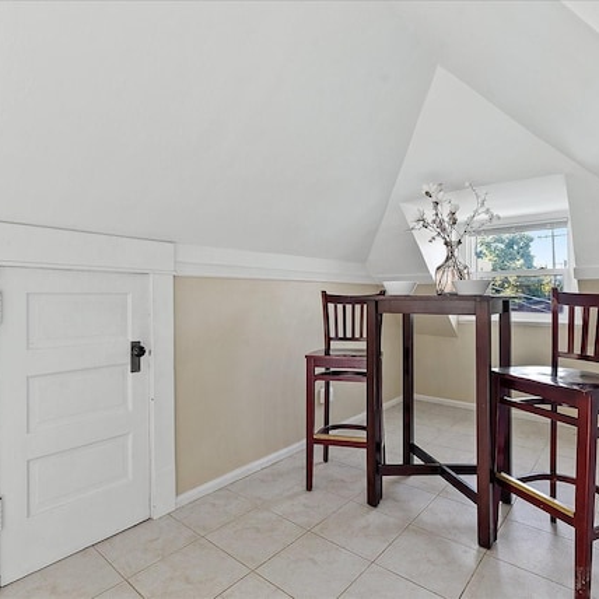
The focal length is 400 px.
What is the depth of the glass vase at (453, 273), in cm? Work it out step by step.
Opposite edges: (450, 246), (450, 292)
Actual size ≈ 24.6 cm
Apparent size = 292 - 246 = 46 px
Depth = focal length · actual size / apparent size = 400 · 24.6 / 46 = 213.9 cm
